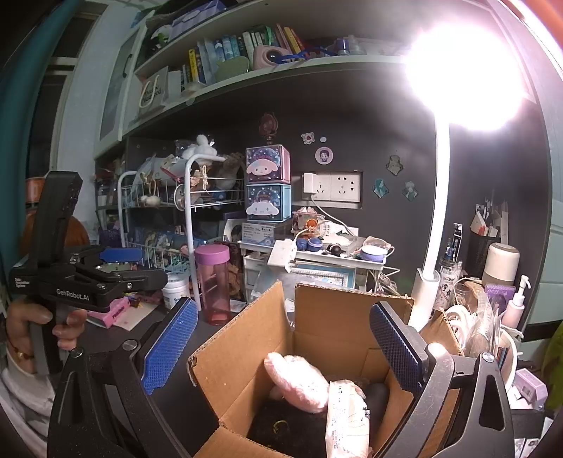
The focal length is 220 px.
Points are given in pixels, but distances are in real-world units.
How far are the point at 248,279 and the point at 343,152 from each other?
1.341 ft

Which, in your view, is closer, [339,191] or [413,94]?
[413,94]

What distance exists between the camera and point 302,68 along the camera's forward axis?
1.000 ft

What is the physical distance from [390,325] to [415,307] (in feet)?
1.168

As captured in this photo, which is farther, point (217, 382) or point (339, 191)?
point (339, 191)

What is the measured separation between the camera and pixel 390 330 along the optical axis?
85mm

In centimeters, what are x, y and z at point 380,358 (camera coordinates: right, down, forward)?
(11.5, 13.7, 20.6)

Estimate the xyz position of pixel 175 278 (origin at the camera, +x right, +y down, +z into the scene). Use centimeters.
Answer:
(-24.0, 8.6, 44.6)

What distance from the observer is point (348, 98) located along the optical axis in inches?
16.12

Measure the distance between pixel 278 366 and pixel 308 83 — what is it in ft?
1.545

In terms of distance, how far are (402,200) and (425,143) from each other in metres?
0.170

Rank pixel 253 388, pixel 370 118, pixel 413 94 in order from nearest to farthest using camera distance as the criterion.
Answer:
pixel 253 388, pixel 413 94, pixel 370 118

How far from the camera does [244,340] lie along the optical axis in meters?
0.168

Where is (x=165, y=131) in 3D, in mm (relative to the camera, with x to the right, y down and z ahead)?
(-407, -382, 615)

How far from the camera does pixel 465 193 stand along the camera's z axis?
1.293 ft

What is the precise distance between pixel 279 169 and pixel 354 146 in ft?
0.720

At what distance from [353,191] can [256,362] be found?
0.500m

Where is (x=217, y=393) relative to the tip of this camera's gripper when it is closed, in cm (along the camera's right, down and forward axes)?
(-5.0, 8.0, 0.1)

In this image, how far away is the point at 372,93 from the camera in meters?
0.369

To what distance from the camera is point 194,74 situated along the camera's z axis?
0.453m

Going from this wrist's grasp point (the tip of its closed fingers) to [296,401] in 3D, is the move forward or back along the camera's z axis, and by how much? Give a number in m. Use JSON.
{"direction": "forward", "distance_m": 0.032}

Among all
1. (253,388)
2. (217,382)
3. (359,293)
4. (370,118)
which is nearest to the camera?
(217,382)

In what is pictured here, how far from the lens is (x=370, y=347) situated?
0.211 meters

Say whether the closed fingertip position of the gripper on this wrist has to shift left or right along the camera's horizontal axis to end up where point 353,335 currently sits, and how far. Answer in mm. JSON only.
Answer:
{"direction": "right", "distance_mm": 80}

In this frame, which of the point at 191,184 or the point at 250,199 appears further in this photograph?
the point at 250,199

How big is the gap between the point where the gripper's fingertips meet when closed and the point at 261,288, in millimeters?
313

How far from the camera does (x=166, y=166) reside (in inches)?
17.72
